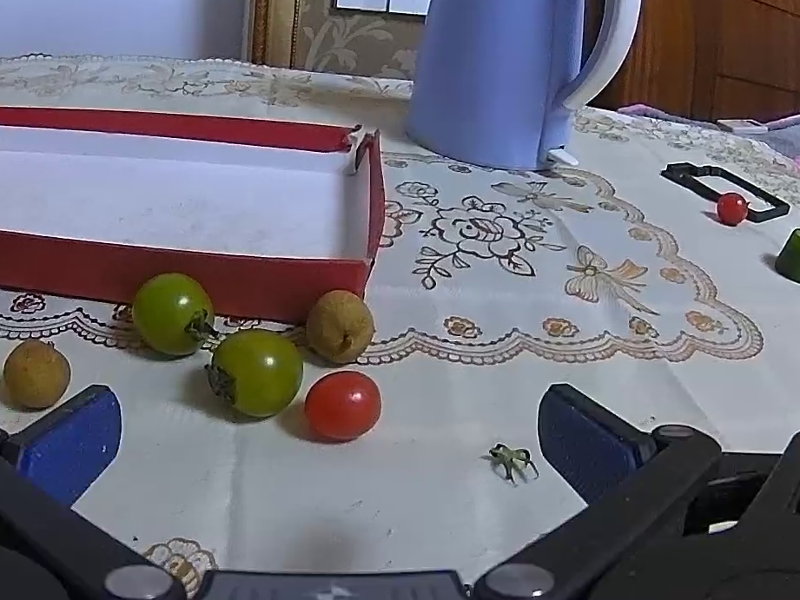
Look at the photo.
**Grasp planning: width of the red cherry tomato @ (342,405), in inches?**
~1.1 in

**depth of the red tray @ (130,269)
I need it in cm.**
~28.0 cm

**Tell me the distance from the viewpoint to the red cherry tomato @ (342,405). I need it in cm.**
~22.4 cm

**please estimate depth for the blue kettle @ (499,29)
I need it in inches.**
~18.8 in

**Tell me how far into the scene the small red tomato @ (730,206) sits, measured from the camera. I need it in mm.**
~459 mm

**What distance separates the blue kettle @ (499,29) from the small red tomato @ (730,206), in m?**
~0.238 m

